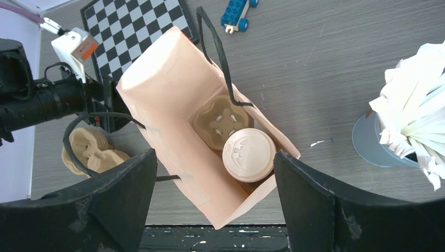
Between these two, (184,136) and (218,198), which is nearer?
(218,198)

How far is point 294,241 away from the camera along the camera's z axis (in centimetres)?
11.2

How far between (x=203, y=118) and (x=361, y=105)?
12.37 inches

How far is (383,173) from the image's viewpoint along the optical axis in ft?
1.33

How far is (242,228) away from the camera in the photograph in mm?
471

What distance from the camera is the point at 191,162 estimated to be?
0.31 meters

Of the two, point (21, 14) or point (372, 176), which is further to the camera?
point (21, 14)

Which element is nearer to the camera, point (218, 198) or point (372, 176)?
point (218, 198)

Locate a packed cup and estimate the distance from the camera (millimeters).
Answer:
(247, 154), 364 millimeters

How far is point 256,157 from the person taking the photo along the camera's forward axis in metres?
0.36

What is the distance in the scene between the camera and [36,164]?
0.69 m

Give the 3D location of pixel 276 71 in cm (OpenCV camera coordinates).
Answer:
(12.4, -12.7, 49.8)

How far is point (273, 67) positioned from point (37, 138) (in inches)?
29.33

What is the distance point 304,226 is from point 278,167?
4.7 cm

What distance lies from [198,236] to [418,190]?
0.42 metres

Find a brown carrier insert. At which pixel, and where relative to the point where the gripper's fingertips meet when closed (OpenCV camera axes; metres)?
[216,122], offset (-0.004, -0.032, 0.371)

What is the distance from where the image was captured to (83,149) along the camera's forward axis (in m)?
0.59

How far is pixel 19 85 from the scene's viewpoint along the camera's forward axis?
299mm

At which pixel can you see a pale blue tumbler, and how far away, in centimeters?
[369, 142], 39.9 centimeters

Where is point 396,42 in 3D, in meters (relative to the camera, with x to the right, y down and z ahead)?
(0.340, -0.166, 0.430)
